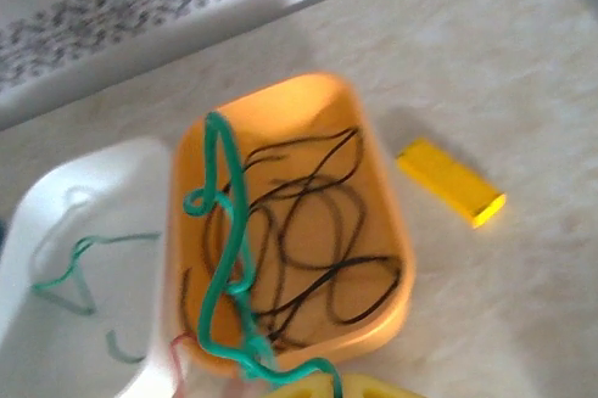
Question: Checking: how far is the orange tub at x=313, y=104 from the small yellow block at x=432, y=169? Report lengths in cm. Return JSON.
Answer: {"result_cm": 12.5}

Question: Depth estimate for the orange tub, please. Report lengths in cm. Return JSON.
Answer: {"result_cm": 43.0}

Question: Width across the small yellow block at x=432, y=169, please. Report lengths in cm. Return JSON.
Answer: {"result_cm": 3.1}

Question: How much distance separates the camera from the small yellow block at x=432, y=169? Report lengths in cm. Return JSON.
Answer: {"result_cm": 38.4}

